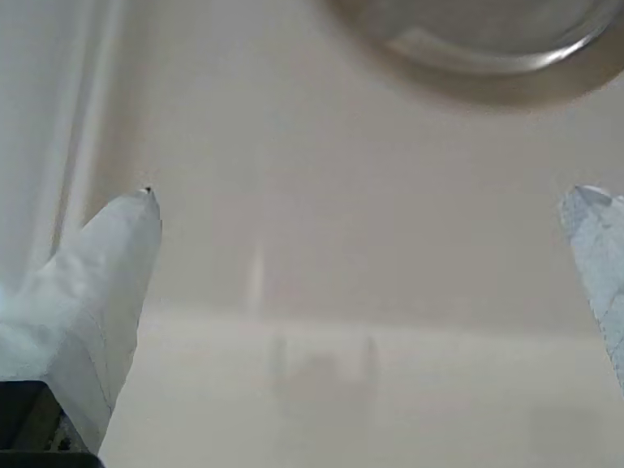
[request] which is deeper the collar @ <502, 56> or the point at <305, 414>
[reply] The collar @ <502, 56> is more distant.
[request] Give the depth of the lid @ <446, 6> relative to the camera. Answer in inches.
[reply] 16.7 inches or so.
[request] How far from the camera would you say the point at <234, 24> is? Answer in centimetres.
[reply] It's roughly 43.0 centimetres from the lens.
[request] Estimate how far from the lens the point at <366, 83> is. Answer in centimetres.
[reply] It's roughly 41.8 centimetres from the lens.
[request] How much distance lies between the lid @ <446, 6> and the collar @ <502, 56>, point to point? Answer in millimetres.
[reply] Approximately 61 millimetres.
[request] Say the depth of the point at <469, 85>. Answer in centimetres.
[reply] Estimated at 41.5 centimetres.
